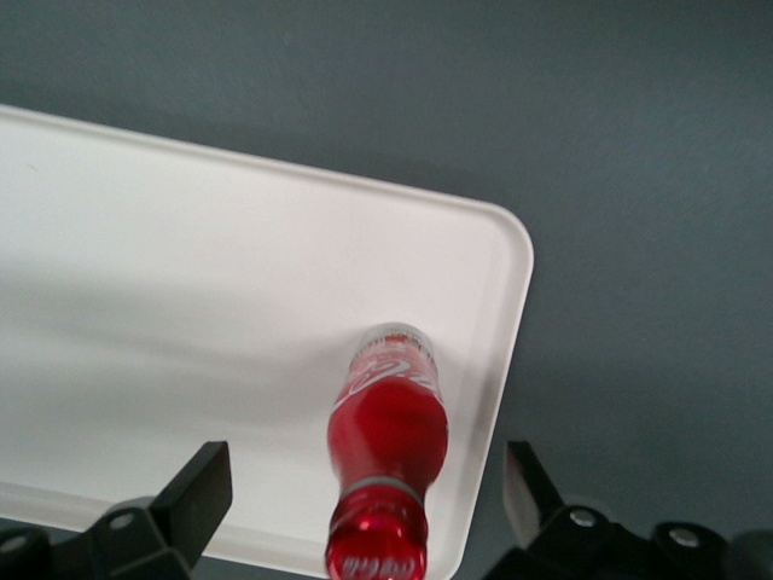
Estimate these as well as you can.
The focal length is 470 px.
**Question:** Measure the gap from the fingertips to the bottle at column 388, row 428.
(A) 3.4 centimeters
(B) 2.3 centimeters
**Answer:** B

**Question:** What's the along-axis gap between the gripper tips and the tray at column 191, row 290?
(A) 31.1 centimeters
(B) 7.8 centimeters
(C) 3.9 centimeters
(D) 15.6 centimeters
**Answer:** D

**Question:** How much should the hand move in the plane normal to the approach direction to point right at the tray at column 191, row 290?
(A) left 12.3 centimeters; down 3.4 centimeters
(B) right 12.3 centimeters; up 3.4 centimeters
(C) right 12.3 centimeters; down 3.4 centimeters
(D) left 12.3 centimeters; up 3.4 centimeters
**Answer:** D

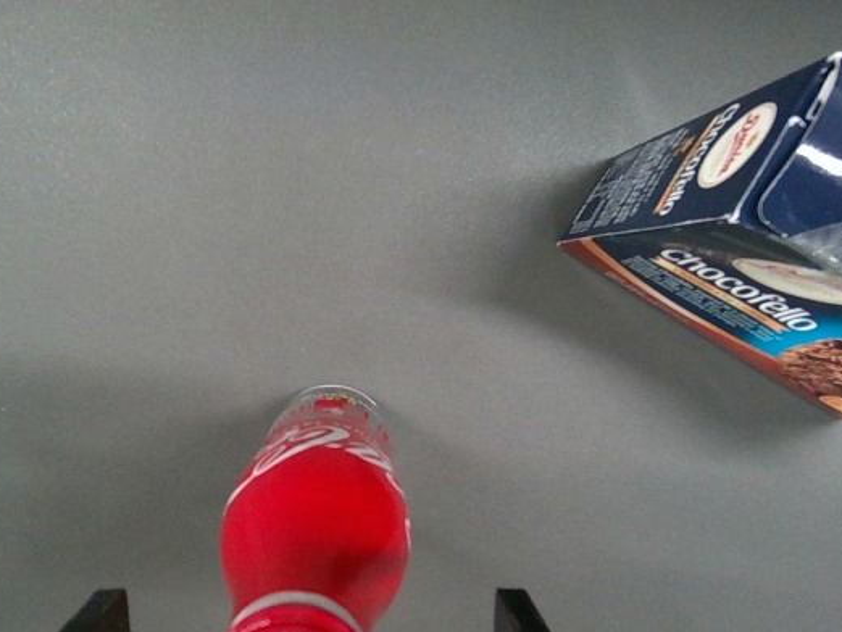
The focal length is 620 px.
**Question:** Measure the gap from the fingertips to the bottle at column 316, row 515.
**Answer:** 2.5 centimeters

